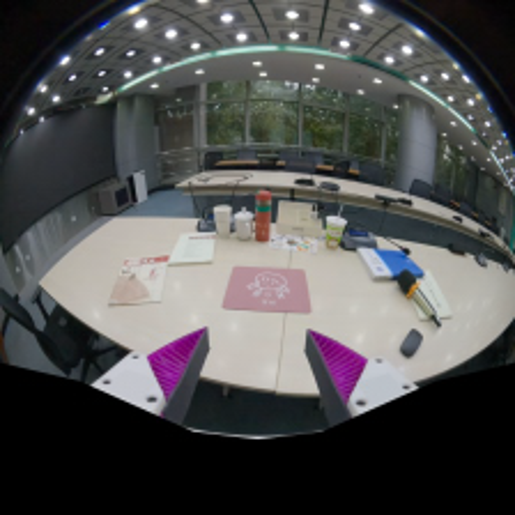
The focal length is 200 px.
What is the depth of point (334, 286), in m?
0.651
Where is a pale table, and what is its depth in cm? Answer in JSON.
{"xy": [231, 346], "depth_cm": 45.8}
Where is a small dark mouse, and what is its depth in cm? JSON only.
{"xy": [412, 343], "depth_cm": 39.1}
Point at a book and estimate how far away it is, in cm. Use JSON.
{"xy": [143, 281], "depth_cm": 64.4}
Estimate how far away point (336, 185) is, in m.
1.866
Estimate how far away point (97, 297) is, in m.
0.553
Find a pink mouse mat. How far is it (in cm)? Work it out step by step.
Position in the image: (267, 288)
Edges: (226, 289), (306, 289)
Apparent size = 306 − 226 = 80 px
Real size ≈ 26.0 cm
Distance = focal length × real size / apparent size = 200 × 26.0 / 80 = 65.0 cm
